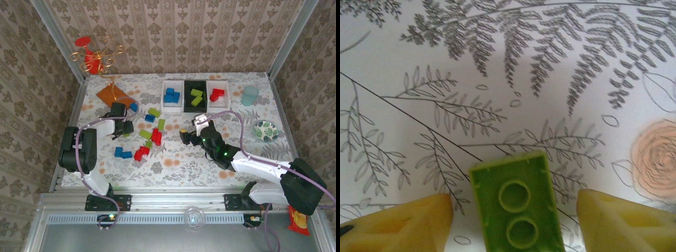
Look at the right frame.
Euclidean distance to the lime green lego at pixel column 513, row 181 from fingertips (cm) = 1.6
